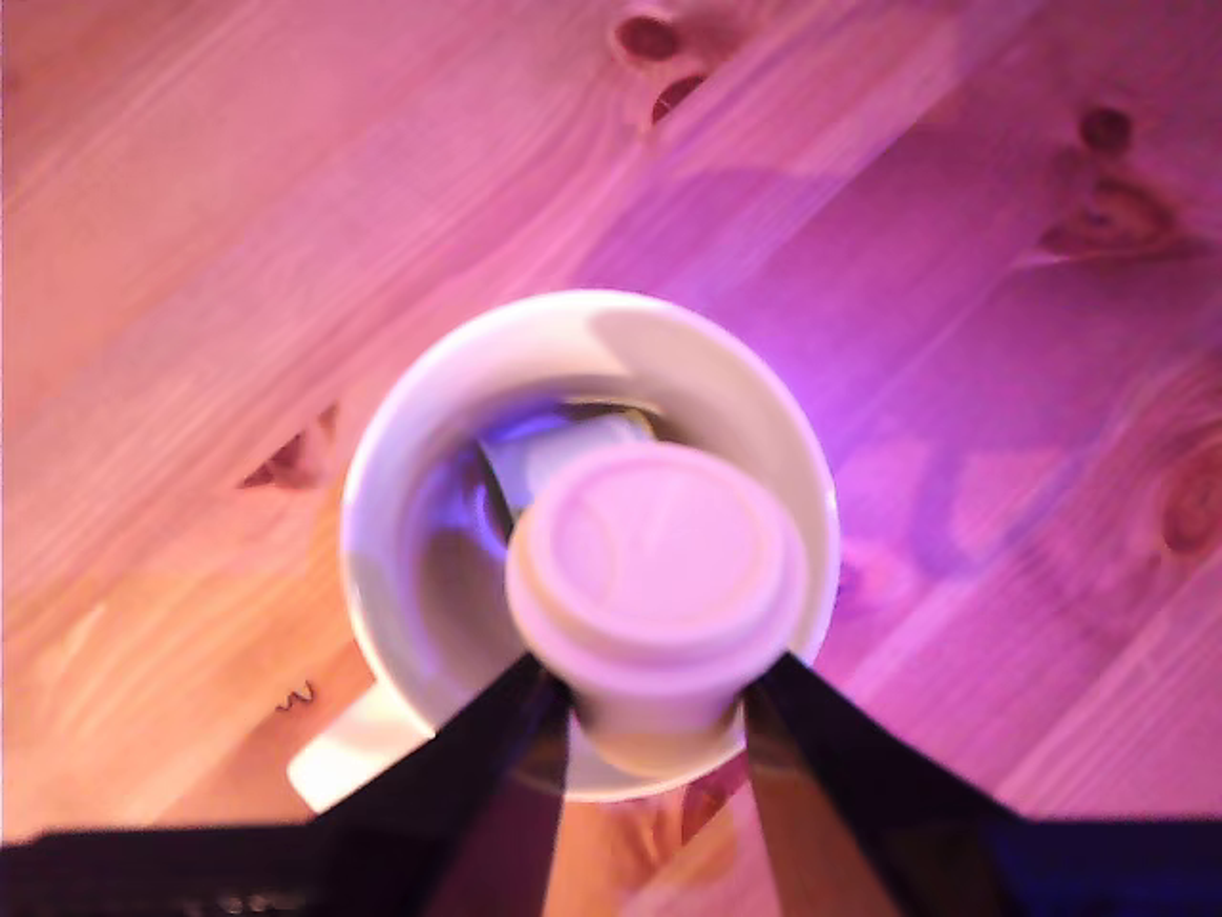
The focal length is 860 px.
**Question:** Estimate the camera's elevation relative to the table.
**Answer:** 21.7 cm

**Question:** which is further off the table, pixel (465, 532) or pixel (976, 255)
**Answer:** pixel (465, 532)

